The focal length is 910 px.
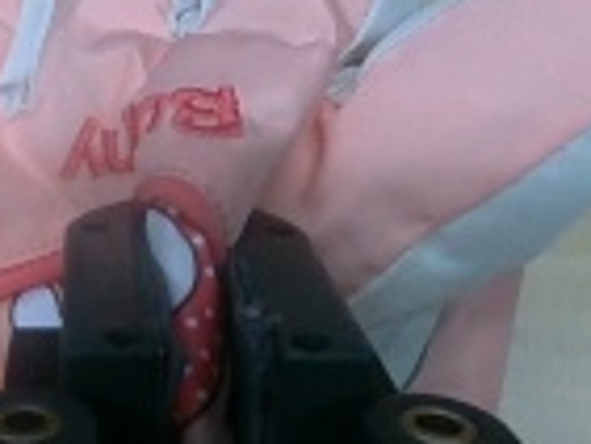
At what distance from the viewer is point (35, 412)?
0.07m

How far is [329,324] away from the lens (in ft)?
0.27

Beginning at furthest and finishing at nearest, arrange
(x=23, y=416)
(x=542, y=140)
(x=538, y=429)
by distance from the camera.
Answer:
(x=538, y=429)
(x=542, y=140)
(x=23, y=416)

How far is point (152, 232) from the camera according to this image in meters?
0.10

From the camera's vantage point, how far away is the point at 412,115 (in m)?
0.12

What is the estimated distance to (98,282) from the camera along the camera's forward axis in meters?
0.09

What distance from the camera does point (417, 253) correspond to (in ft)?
0.40

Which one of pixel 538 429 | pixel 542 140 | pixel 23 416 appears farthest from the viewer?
pixel 538 429

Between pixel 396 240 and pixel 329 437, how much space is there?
45mm

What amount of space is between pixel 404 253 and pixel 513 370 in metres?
0.10

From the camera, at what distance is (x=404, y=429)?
0.242 feet

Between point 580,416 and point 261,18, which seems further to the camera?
point 580,416

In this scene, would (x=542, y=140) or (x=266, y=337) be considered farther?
(x=542, y=140)

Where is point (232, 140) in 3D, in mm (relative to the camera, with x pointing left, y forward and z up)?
(7, 104, 9)

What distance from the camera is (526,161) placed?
11.6 cm

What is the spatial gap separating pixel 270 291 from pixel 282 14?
5.2 centimetres

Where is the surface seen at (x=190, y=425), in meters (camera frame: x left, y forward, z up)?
(0.010, 0.090, -0.020)

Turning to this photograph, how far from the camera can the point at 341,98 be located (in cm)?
12.2

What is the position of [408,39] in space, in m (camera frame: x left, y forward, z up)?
(-0.014, 0.125, 0.024)

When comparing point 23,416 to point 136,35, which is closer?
point 23,416

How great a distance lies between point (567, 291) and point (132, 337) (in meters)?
0.17

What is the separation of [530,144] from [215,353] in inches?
1.87
